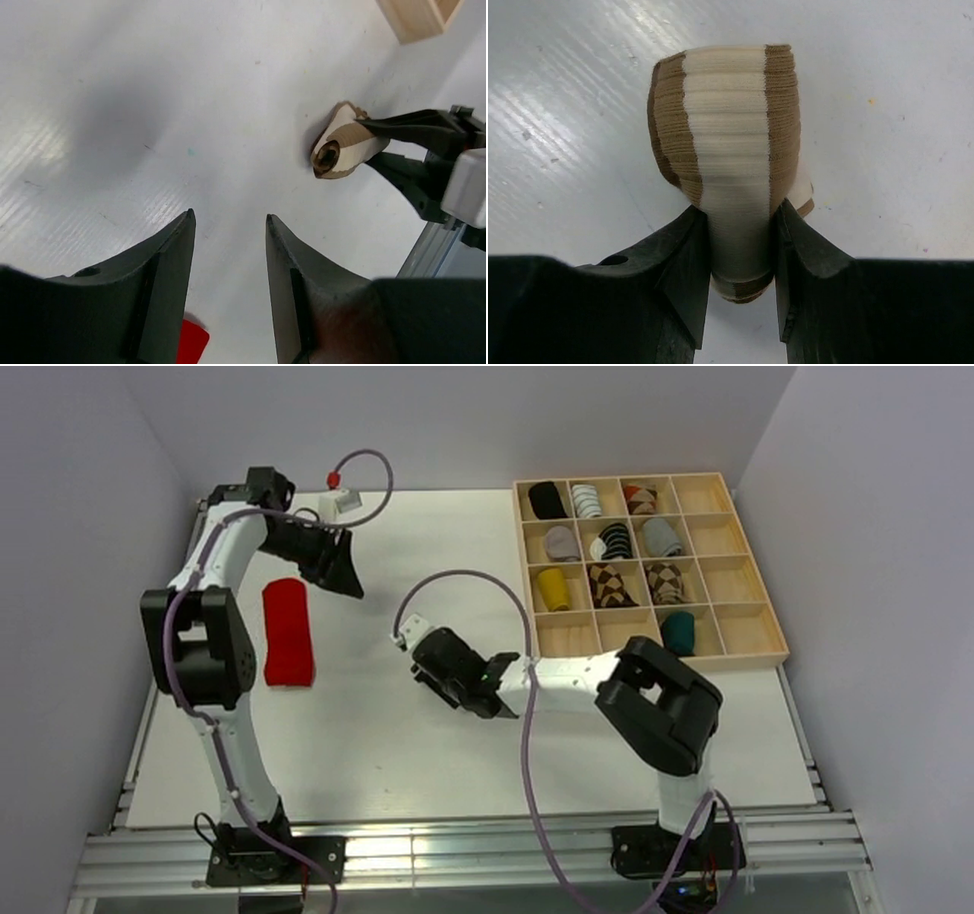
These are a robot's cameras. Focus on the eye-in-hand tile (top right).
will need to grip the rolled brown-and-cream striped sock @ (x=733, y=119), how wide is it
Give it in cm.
4.6

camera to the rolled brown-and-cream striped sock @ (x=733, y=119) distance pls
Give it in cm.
9.9

